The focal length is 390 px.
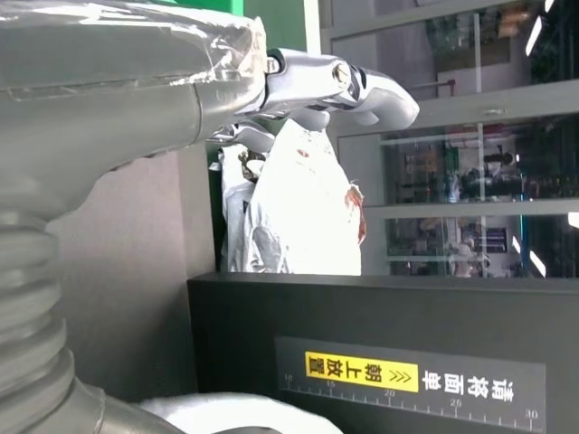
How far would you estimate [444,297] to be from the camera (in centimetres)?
25.0

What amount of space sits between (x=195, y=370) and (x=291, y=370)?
99 millimetres

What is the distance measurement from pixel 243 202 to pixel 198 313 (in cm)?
12.9

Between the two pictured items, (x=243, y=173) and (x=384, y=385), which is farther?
(x=243, y=173)

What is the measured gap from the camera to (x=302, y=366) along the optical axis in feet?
0.996

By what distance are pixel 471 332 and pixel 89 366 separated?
0.249 meters

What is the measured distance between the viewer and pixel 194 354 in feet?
1.164

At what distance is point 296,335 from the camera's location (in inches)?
11.98

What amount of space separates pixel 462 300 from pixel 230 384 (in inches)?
8.19

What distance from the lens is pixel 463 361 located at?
0.247 metres

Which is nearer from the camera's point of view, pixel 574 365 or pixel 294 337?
pixel 574 365

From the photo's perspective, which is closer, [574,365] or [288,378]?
[574,365]

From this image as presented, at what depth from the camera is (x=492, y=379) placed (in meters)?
0.239

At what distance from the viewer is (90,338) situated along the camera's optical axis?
0.871 ft

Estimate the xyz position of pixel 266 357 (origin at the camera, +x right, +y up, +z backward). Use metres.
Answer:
(-0.018, -0.114, -0.319)

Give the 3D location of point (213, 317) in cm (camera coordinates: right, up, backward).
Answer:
(-6.4, -8.7, -34.1)

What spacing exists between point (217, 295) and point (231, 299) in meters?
0.014

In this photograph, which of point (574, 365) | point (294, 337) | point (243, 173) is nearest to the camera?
point (574, 365)

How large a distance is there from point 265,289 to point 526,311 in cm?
18.5

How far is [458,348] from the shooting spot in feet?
0.812

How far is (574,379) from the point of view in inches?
8.58

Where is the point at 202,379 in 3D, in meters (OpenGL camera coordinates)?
(-0.077, -0.145, -0.353)

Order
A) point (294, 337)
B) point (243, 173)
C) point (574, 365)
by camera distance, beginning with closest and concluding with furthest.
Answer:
point (574, 365) → point (294, 337) → point (243, 173)
